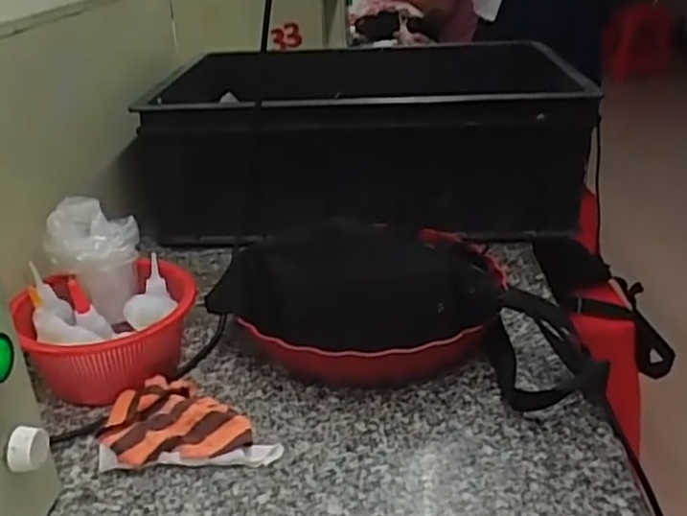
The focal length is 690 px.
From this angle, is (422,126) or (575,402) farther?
(422,126)

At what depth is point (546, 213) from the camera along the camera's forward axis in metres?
0.818

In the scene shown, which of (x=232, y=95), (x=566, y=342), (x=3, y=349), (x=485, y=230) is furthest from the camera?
(x=232, y=95)

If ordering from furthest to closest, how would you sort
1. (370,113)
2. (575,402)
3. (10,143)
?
1. (10,143)
2. (370,113)
3. (575,402)

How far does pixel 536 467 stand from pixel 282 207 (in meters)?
0.449

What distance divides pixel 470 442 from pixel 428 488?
0.056 meters

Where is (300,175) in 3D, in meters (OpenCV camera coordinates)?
(-0.050, -0.095, 0.804)

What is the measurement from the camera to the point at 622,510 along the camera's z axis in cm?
44.8

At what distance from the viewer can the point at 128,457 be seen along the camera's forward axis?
484 millimetres

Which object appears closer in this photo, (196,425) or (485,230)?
(196,425)

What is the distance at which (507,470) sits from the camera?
0.484m

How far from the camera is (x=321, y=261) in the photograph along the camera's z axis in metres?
0.590

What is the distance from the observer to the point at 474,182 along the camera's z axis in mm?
768

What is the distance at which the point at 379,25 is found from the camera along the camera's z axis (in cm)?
222.5

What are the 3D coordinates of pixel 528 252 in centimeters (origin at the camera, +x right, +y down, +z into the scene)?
(21.3, -0.6, 79.5)

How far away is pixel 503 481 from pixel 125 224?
38.4cm

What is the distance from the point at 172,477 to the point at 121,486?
3.6 cm

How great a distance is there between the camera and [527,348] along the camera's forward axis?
0.617 metres

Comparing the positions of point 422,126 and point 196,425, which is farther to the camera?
point 422,126

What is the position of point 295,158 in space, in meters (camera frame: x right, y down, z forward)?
(-0.054, -0.112, 0.777)

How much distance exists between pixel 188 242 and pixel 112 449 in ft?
1.236

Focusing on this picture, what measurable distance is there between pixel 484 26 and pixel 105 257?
109.4cm

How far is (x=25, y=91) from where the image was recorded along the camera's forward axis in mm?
1015
